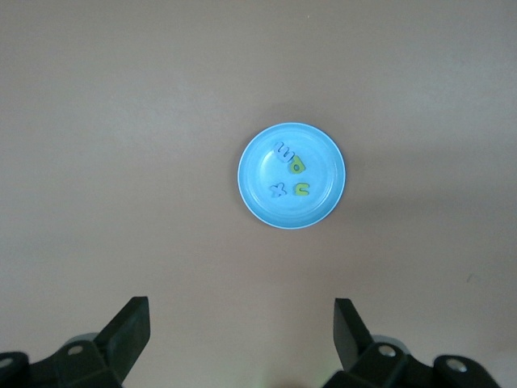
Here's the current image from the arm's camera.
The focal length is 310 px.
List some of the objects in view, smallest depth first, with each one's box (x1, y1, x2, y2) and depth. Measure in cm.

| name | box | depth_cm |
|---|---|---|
| green plastic letter | [290, 155, 305, 174] | 59.9 |
| blue plate | [237, 123, 346, 229] | 60.3 |
| green plastic letter | [295, 183, 309, 196] | 60.7 |

